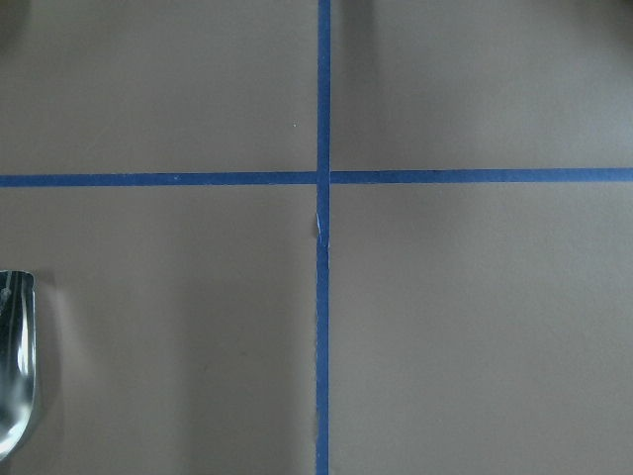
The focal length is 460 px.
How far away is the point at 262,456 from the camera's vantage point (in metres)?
0.365

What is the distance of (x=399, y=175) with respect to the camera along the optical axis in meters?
0.362

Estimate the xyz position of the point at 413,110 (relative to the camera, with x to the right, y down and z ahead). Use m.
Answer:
(0.077, -0.099, 0.361)

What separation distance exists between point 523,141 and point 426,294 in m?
0.142

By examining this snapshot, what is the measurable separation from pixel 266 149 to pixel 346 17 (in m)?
0.124

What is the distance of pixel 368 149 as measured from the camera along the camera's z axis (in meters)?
0.363

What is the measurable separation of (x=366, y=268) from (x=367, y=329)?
0.048 metres

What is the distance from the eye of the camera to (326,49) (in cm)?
36.5

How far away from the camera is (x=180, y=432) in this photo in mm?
369

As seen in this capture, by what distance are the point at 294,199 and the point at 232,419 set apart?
0.183 meters

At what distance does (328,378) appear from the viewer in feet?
1.192

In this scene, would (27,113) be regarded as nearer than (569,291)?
No

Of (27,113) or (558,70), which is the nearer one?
(558,70)

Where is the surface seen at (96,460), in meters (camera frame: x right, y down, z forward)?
(-0.180, 0.184, 0.372)

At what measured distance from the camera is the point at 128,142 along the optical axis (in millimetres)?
374

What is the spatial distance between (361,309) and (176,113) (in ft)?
0.716

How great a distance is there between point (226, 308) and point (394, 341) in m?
0.137

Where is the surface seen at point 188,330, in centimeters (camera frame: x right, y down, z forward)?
(-10.4, 7.6, 37.0)

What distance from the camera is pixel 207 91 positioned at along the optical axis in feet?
1.216

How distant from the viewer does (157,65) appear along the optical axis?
0.373 m

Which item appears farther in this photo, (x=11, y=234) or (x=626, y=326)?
(x=11, y=234)
